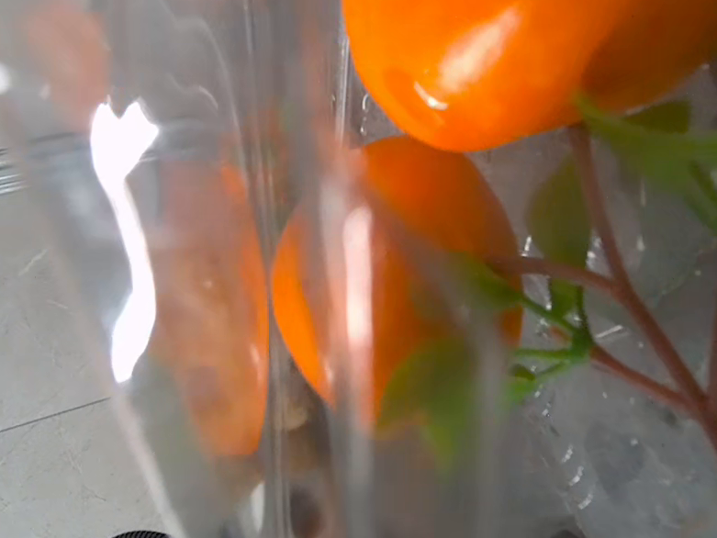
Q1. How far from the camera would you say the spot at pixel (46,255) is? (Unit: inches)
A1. 28.7 in

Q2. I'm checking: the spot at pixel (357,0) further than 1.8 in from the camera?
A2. yes

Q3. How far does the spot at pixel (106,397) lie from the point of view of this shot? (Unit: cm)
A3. 69.9 cm

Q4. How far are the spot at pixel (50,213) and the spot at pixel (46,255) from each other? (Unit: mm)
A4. 51 mm

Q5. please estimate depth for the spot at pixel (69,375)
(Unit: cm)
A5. 70.4 cm

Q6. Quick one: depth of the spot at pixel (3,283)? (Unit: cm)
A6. 71.5 cm

